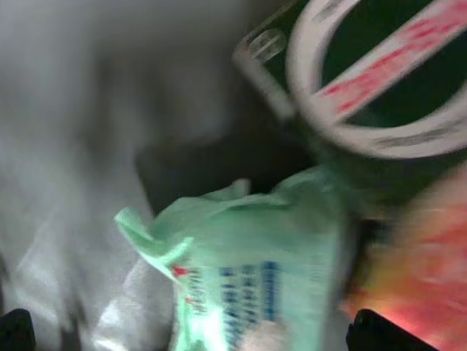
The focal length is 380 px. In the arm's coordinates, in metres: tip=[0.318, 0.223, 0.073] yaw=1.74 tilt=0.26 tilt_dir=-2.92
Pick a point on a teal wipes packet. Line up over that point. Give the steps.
Teal wipes packet: pixel (246, 249)
Where the gripper would land: (185, 297)
Error right in the picture ≈ 0.018 m
Error up in the picture ≈ 0.015 m
Picture right, in the arm's axes = (cos(yaw), sin(yaw)) = (cos(1.74), sin(1.74)) = (-0.168, 0.986)
Picture up, in the arm's axes = (-sin(yaw), cos(yaw)) = (-0.986, -0.168)
Move = error right × picture right + error up × picture up = 0.018 × (-0.168, 0.986) + 0.015 × (-0.986, -0.168) = (-0.018, 0.015) m
New position = tip + move = (0.318, 0.223) + (-0.018, 0.015) = (0.300, 0.238) m
Length of the move = √((-0.018)² + 0.015²) = 0.023 m
Lined up before the move (within 0.02 m)? 0.023 ≥ 0.02, so no
